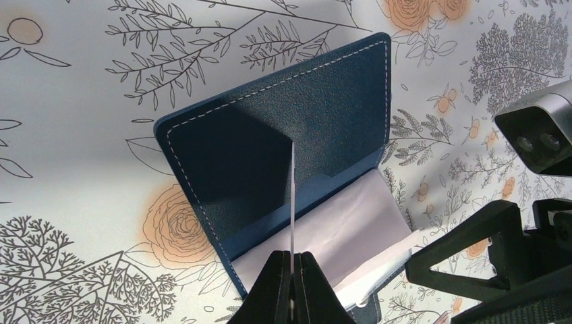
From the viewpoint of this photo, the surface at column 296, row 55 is 14 centimeters away.
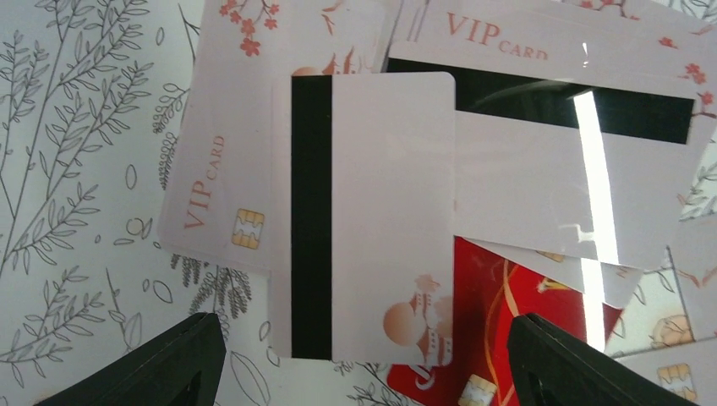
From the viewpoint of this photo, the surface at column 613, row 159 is 10 centimeters away.
